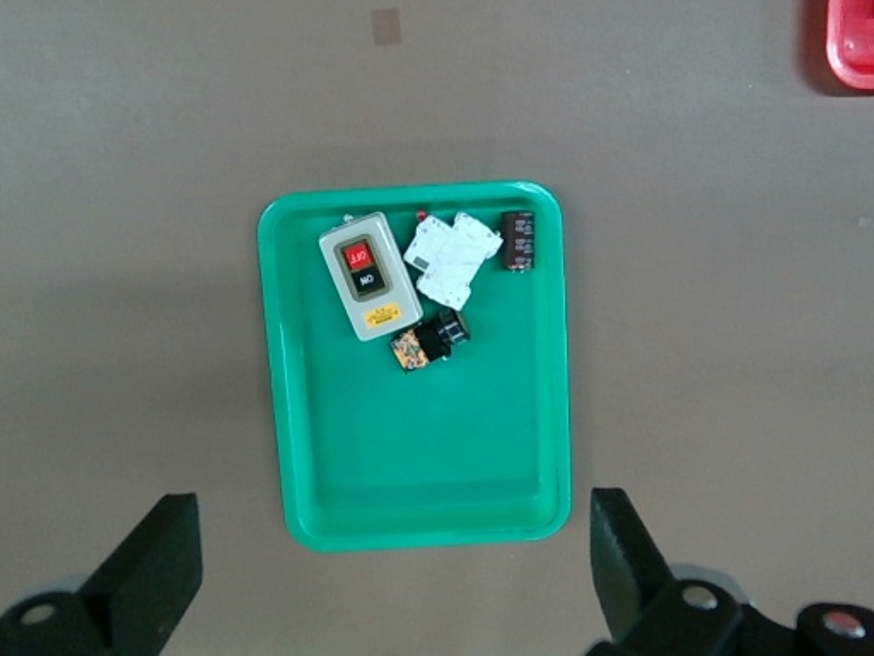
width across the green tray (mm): 263
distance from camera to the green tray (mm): 605
